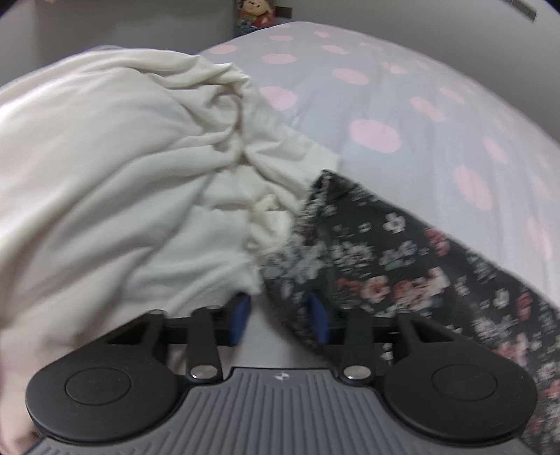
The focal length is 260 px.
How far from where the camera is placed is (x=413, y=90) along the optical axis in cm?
40.5

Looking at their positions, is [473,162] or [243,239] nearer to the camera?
[243,239]

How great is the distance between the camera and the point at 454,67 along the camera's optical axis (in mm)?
1036

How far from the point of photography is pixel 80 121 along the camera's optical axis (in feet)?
0.29

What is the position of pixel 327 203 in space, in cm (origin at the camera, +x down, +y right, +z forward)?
(-2.3, 3.2, 19.2)

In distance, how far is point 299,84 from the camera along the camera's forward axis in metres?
0.36

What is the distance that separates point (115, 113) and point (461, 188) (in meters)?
0.35

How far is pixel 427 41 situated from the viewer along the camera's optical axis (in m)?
1.02

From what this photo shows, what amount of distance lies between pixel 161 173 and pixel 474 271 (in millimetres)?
240

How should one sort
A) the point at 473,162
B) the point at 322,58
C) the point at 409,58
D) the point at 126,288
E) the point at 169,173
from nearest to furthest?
the point at 126,288
the point at 169,173
the point at 473,162
the point at 322,58
the point at 409,58

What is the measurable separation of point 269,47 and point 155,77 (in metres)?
0.44

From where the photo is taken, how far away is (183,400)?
0.05 m

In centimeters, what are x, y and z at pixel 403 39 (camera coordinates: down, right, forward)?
(-115.9, 70.4, 109.8)

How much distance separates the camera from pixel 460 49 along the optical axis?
3.080 feet

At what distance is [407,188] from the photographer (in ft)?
0.84

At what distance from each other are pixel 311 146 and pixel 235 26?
174.2 cm

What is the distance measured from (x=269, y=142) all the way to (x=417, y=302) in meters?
0.18

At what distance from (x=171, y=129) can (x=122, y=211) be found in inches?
2.50

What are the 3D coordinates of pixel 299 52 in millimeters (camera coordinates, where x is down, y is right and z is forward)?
(-390, 32, 457)

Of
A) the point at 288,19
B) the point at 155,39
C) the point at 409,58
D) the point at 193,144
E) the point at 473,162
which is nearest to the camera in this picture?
the point at 193,144

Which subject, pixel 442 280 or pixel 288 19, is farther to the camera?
pixel 288 19

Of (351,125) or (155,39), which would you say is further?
(155,39)

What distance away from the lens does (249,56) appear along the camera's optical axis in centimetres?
43.2
